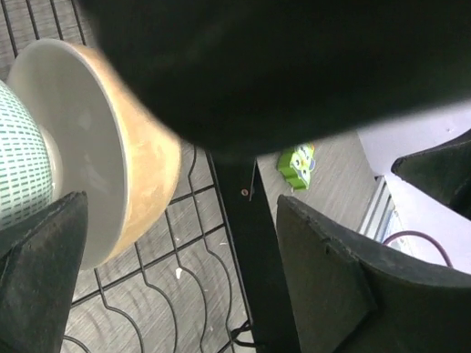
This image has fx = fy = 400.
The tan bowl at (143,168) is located 2.8 centimeters from the end effector's fingertips.
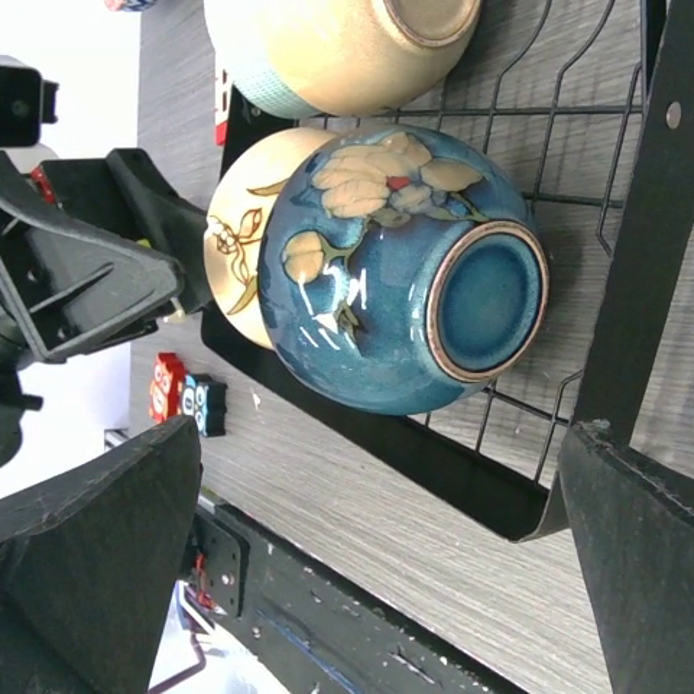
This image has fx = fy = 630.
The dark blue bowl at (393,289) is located 7.6 centimeters from the end effector's fingertips.
